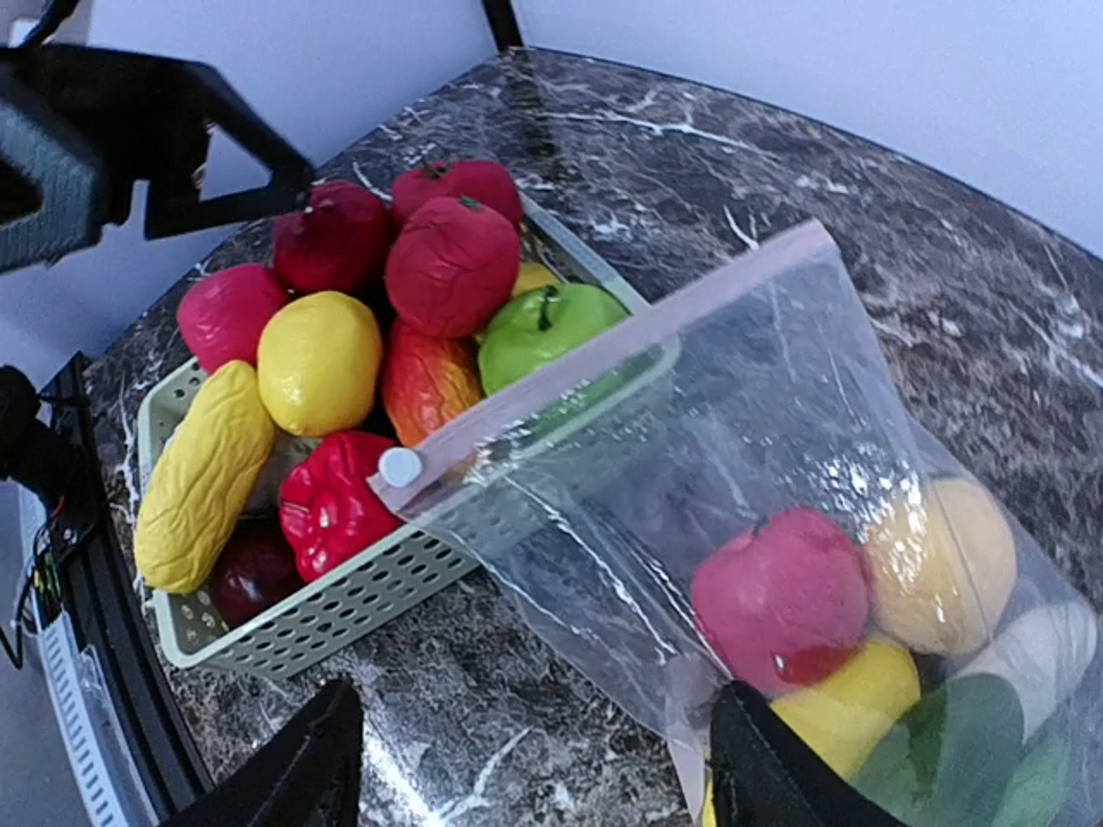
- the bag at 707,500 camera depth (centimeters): 29.8
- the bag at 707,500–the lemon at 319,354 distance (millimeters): 207
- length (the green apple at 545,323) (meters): 0.068
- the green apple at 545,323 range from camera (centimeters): 26.8
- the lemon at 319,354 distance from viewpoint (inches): 10.3
